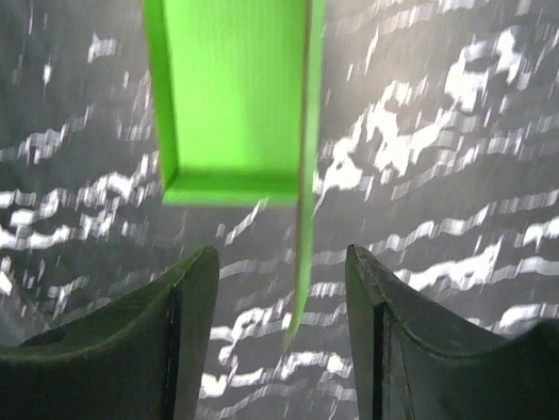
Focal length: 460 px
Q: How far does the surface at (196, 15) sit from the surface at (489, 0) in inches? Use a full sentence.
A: The distance separating the surface at (489, 0) and the surface at (196, 15) is roughly 5.9 in.
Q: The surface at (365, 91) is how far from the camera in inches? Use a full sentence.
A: From the viewpoint of this photo, the surface at (365, 91) is 9.9 in away.
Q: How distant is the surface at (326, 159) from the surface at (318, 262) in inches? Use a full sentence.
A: The segment joining the surface at (318, 262) and the surface at (326, 159) has a length of 3.0 in.
